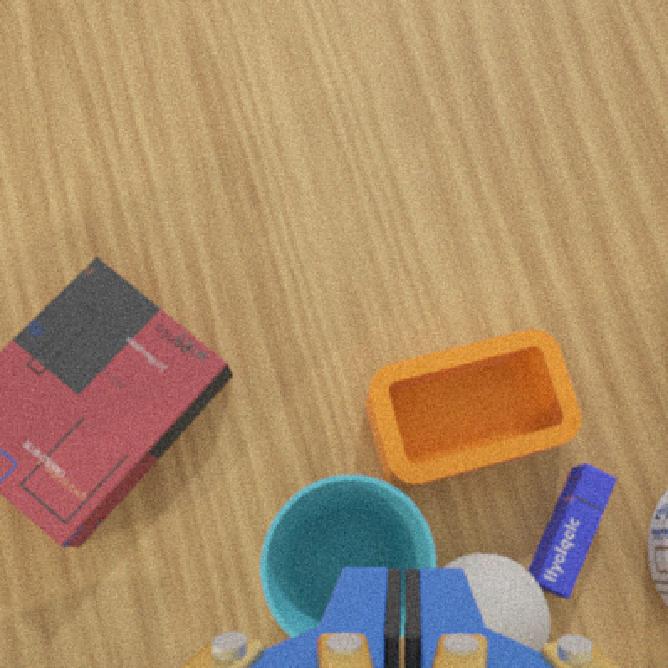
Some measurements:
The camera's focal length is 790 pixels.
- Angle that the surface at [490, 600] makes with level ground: 22°
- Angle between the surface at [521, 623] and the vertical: 69°
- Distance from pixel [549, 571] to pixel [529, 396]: 85 millimeters
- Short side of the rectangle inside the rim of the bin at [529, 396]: 39 millimeters
